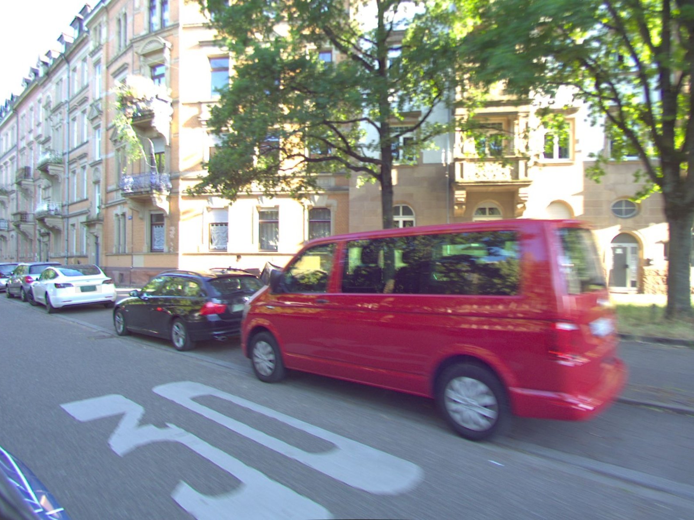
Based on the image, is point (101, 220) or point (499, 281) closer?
point (499, 281)

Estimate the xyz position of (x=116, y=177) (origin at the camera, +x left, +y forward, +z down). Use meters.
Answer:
(13.16, 25.35, -4.63)

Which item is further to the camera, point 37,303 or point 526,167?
point 526,167

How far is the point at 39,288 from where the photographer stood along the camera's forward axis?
1467 cm

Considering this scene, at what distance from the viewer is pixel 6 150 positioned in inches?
1875

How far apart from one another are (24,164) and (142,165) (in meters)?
27.8

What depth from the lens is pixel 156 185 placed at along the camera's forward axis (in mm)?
20977

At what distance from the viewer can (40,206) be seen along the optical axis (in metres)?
32.6

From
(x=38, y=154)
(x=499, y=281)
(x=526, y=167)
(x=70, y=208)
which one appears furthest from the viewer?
(x=38, y=154)

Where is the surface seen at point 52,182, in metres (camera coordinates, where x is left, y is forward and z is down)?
(22.34, 33.82, -5.77)

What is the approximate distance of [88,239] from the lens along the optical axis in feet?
90.6

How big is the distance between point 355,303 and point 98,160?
28.5m

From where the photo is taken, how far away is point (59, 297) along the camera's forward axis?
44.1ft

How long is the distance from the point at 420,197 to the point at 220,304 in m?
13.3

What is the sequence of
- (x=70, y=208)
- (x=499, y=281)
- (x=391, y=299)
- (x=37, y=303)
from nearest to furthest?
(x=499, y=281), (x=391, y=299), (x=37, y=303), (x=70, y=208)

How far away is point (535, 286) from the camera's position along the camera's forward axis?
3.39 metres

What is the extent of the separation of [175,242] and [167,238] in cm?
58

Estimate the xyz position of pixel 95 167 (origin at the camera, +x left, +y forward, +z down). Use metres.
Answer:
(15.45, 27.27, -5.53)

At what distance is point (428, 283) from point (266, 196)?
44.3 ft

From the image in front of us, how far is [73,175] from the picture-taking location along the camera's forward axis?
31449mm

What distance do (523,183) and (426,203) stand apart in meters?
4.15

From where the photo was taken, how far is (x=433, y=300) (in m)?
3.98

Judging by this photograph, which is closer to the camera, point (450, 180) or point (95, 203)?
point (450, 180)
